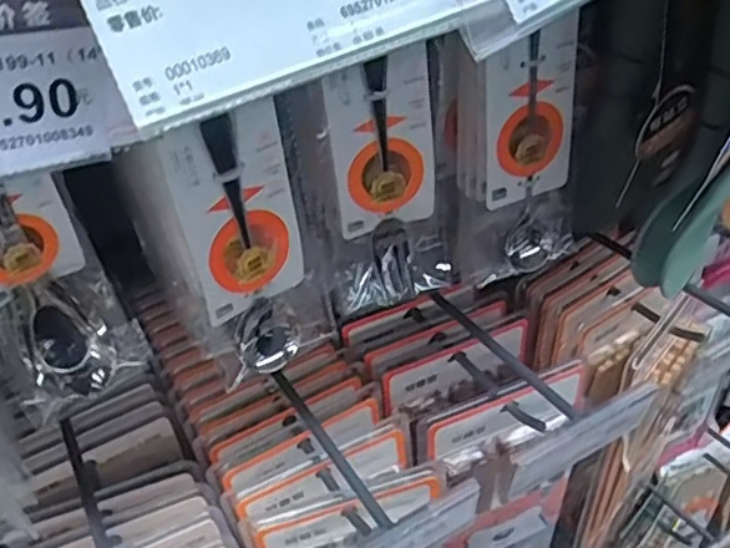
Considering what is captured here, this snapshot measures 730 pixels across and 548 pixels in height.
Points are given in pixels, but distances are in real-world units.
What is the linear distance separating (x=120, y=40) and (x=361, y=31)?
2.22 inches

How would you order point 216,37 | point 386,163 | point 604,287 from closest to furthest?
1. point 216,37
2. point 386,163
3. point 604,287

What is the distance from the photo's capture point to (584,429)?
39.2cm

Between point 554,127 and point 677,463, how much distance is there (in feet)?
1.969

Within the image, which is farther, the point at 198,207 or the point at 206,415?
the point at 206,415

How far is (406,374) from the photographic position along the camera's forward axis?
516 millimetres

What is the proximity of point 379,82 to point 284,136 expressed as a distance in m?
0.062

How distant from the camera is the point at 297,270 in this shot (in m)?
0.382

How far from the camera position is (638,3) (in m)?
0.352

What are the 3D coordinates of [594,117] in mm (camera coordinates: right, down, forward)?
(146, -100, 450)

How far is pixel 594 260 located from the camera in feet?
1.885

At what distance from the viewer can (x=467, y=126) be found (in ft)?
1.342

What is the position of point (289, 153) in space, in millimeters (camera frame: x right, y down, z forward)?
(-36, -58, 341)

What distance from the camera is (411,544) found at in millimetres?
365

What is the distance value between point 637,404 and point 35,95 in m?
0.356

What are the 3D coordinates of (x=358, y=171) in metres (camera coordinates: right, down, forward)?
(-0.004, -0.056, 0.387)

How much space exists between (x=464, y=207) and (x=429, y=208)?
3.0 centimetres

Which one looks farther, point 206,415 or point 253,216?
point 206,415

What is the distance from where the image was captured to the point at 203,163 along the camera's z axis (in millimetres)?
312

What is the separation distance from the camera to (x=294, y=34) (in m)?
0.166

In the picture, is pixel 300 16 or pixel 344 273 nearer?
pixel 300 16

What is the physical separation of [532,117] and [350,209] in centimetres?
11.6

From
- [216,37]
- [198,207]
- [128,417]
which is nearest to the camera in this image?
[216,37]
